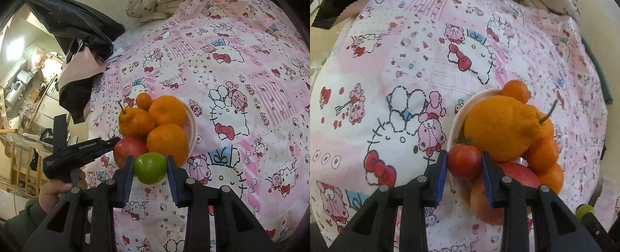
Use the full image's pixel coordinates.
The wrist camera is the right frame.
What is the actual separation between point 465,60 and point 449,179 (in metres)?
0.189

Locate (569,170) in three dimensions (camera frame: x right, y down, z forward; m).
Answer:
(0.321, 0.140, 0.282)

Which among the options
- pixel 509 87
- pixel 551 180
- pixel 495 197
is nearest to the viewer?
pixel 495 197

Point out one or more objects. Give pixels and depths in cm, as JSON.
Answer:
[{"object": "red apple", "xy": [520, 174], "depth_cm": 11.0}, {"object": "pale pink bowl", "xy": [457, 122], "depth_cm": 15.5}, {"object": "small red tomato", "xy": [464, 161], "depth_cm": 11.3}]

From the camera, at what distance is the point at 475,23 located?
23.9 centimetres

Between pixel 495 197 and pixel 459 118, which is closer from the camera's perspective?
pixel 495 197

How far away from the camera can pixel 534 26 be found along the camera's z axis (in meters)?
0.408

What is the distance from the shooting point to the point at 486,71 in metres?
0.218

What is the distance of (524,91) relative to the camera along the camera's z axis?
167mm

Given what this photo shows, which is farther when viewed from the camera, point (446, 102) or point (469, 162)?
point (446, 102)

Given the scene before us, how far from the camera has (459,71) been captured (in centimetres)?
19.2

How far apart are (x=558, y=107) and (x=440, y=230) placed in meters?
0.409

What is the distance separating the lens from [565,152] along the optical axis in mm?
286

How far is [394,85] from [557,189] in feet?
0.883

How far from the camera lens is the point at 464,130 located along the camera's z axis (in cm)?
15.1

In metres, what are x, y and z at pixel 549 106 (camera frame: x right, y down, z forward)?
(0.227, -0.051, 0.291)

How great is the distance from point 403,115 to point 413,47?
0.110 m

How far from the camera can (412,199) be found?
0.203ft
